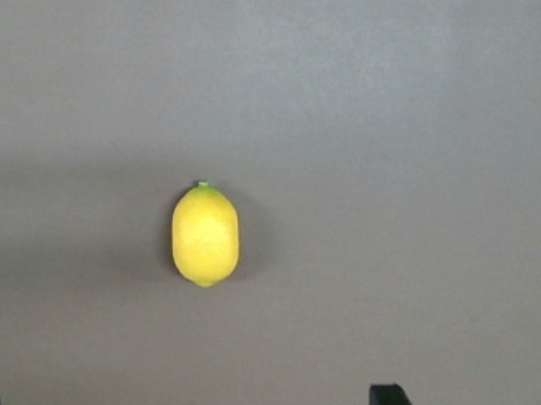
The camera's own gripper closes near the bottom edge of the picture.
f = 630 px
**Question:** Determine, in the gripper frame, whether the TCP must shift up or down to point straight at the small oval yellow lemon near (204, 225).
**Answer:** It's down in the gripper's frame.

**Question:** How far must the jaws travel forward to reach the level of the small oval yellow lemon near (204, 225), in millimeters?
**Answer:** That'd be 371 millimeters.

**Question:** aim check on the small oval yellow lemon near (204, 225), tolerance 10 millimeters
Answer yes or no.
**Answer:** No.

